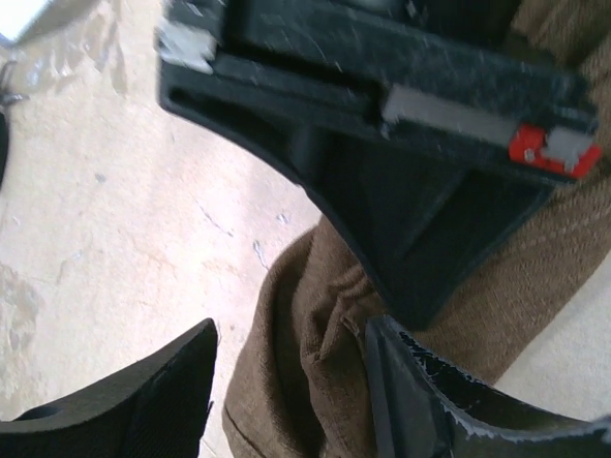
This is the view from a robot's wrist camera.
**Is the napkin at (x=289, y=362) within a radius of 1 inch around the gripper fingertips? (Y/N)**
N

